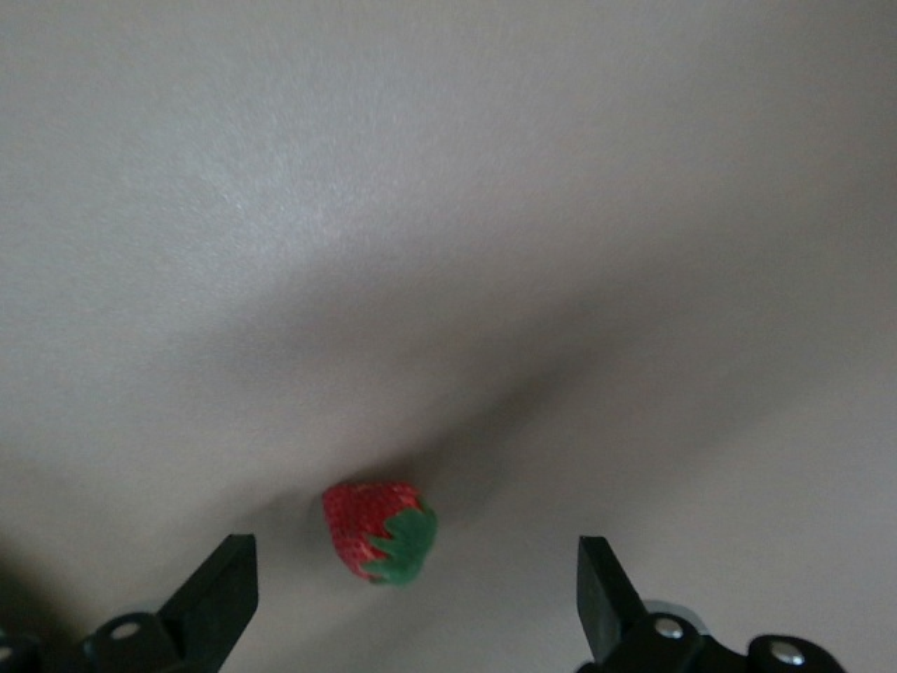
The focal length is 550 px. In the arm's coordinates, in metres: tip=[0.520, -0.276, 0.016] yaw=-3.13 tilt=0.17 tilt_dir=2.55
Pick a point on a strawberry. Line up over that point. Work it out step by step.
Strawberry: pixel (381, 525)
Going straight down, the gripper lands at: (418, 546)
Gap right in the image ≈ -0.011 m
Gap up in the image ≈ 0.007 m
Image right, in the arm's axes = (cos(yaw), sin(yaw)) = (cos(-3.13), sin(-3.13)) = (-1.000, -0.012)
Image up, in the arm's axes = (-sin(yaw), cos(yaw)) = (0.012, -1.000)
Move = gap right × image right + gap up × image up = -0.011 × (-1.000, -0.012) + 0.007 × (0.012, -1.000) = (0.011, -0.007) m
Goal = tip + move = (0.520, -0.276) + (0.011, -0.007) = (0.531, -0.283) m
Length of the move = √(0.011² + (-0.007)²) = 0.013 m
Lined up before the move (within 0.02 m)? 0.013 < 0.02, so yes
